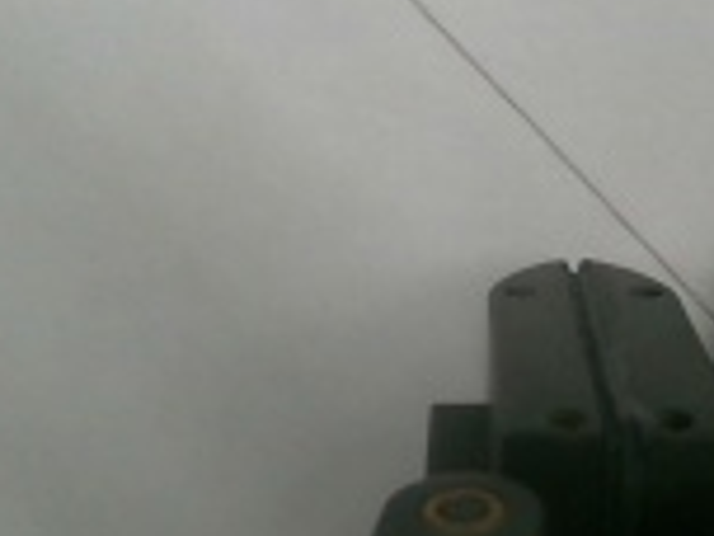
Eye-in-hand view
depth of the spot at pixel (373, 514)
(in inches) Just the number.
4
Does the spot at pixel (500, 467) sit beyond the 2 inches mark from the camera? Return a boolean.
True
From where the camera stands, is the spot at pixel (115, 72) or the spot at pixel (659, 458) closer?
spot at pixel (659, 458)
